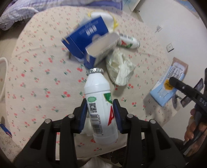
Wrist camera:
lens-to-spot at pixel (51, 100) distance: 135 millimeters.
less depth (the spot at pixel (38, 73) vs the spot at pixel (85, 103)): The spot at pixel (85, 103).
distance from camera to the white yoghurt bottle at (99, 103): 95 millimeters.
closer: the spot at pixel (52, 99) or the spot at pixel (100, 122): The spot at pixel (100, 122).
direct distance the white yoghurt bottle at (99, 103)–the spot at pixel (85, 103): 21 millimeters.
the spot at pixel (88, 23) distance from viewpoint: 128 millimeters.
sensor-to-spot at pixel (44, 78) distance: 141 millimeters.
